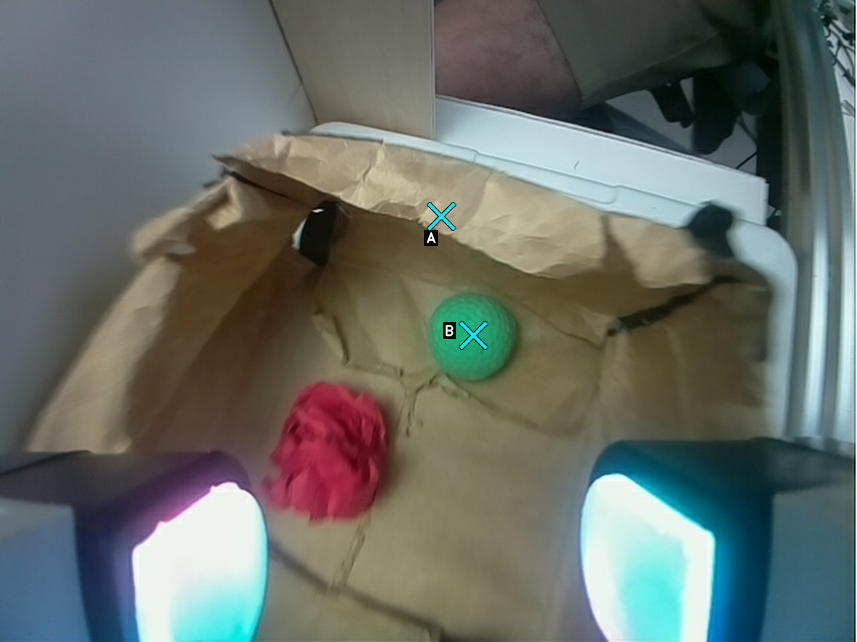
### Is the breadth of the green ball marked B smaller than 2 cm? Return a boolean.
false

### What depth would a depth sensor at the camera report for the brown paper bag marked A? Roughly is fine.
It's about 12 cm away.

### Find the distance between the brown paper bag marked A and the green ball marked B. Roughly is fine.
It's about 8 cm.

